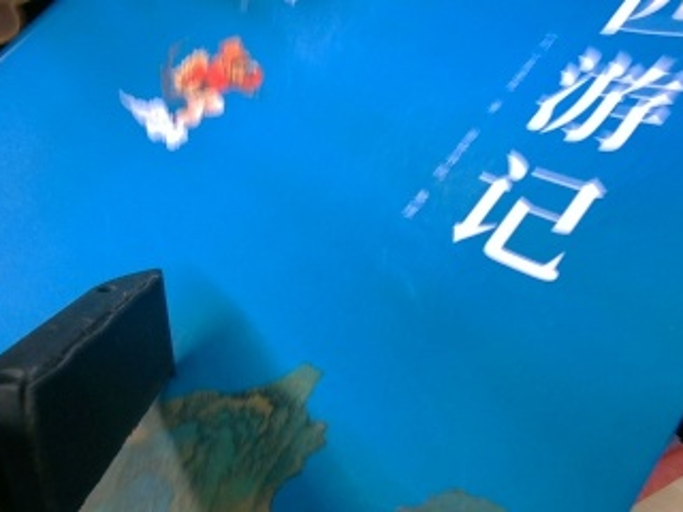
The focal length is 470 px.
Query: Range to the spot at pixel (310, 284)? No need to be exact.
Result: 84 millimeters
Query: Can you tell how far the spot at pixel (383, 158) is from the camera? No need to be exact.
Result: 92 millimeters
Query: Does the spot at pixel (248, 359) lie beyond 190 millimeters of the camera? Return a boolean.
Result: false
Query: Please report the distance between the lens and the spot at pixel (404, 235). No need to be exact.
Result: 82 millimeters
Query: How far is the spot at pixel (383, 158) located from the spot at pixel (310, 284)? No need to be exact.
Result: 29 millimeters
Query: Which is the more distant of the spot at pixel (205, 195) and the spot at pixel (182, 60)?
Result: the spot at pixel (182, 60)
